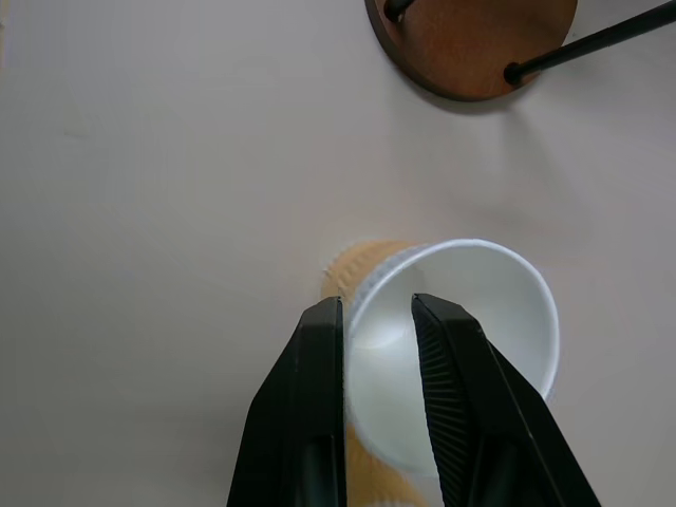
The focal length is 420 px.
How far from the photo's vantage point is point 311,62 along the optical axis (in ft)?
0.589

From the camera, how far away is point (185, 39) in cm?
16.4

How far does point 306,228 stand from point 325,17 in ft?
0.302

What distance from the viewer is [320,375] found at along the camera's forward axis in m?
0.068

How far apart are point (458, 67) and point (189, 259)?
15.0 centimetres

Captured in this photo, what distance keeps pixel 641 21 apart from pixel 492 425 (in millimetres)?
147

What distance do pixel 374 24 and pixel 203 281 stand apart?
0.448ft

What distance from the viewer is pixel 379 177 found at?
19.8 centimetres

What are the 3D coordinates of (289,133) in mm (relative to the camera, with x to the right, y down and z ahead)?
(-19, -53, 183)

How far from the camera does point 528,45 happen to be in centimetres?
19.9

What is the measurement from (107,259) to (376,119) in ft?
0.436

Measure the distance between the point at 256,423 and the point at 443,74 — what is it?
0.580 ft

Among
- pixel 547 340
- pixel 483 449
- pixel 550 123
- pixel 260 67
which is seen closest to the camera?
pixel 483 449

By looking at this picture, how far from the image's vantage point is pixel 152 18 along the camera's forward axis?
0.159 meters

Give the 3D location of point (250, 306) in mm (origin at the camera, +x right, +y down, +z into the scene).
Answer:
(-38, 24, 194)

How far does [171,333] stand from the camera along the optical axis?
0.187 metres

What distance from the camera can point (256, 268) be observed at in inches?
7.52

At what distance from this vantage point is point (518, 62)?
0.197 metres

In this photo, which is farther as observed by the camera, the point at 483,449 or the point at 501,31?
the point at 501,31

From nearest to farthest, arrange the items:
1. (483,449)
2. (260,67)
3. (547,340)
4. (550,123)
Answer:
(483,449), (547,340), (260,67), (550,123)

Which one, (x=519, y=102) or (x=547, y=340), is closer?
(x=547, y=340)

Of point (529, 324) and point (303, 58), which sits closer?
point (529, 324)

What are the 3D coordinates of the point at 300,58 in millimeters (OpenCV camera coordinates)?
(-14, -85, 178)
